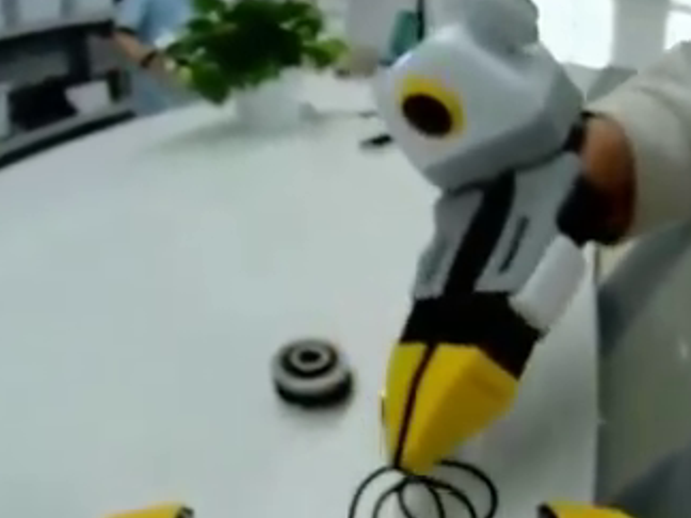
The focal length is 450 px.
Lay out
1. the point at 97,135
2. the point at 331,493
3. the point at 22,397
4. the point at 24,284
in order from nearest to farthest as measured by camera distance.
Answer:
1. the point at 331,493
2. the point at 22,397
3. the point at 24,284
4. the point at 97,135

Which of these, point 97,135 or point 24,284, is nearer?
point 24,284

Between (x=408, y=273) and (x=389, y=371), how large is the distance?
0.608 feet

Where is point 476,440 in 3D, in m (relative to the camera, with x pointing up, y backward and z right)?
(-0.089, -0.205, 0.065)

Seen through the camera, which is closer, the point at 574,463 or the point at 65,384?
the point at 574,463

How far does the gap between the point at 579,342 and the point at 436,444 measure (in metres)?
0.18

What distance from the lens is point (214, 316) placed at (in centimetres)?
30.5

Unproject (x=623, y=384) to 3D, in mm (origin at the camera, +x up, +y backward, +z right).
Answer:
(-89, -281, 206)

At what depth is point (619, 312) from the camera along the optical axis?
1.031ft

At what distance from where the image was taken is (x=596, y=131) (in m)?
0.18

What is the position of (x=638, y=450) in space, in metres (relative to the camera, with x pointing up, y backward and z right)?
(-0.128, -0.244, 0.202)

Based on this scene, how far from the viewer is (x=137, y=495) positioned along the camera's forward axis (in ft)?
0.57

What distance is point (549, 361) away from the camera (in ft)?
0.84

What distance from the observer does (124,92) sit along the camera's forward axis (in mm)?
2513

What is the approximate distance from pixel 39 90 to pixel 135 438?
2.58 m

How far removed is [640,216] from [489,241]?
0.281ft

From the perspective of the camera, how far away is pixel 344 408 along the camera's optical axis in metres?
0.23

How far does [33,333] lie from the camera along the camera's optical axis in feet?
0.94

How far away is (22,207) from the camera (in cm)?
56.8

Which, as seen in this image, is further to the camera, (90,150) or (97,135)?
(97,135)

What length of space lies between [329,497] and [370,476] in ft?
0.07

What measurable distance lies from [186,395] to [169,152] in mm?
653

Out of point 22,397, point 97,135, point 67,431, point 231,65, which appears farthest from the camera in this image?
point 97,135
